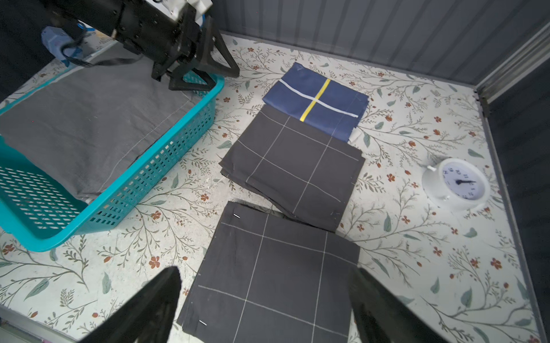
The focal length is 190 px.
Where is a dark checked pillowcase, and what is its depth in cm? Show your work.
Pixel: (285, 161)
Endpoints: (237, 140), (350, 196)
Apparent size = sqrt((350 - 237)**2 + (196 - 140)**2) = 126 px
Actual size ~ 23.6 cm
Depth = focal length * actual size / apparent size = 190 * 23.6 / 126 = 35.6 cm
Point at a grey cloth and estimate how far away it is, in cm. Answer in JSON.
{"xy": [83, 127], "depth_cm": 32.7}
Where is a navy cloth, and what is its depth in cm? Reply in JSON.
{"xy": [335, 123], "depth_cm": 41.2}
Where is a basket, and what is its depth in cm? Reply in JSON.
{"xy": [43, 215], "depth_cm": 27.2}
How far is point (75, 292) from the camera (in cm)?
29.3
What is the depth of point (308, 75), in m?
0.488
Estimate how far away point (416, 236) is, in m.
0.337
